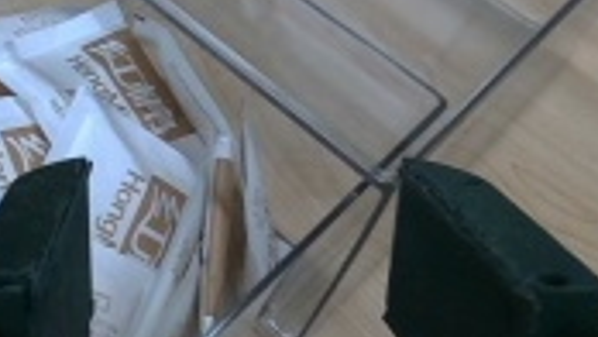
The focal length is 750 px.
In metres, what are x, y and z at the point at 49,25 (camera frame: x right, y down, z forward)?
(-0.081, -0.046, 0.233)

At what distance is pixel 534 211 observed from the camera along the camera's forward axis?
0.967 feet

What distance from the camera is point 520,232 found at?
0.285 feet

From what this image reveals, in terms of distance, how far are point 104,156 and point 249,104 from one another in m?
0.05

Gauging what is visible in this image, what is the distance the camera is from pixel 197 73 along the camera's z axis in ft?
0.65

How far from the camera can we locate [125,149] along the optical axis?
0.20 meters

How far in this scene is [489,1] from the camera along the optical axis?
347mm

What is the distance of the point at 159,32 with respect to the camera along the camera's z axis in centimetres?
20.3

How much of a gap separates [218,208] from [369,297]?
0.301 ft

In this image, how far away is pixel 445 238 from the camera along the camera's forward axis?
0.09 m

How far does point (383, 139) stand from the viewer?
17.8cm

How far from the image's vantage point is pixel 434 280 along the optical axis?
0.09 metres

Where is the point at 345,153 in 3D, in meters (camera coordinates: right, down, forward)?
(0.009, -0.003, 0.157)

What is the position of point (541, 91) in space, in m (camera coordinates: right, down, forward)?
(0.098, -0.032, 0.326)

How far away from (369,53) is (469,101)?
25 mm

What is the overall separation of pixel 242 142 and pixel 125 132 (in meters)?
0.03
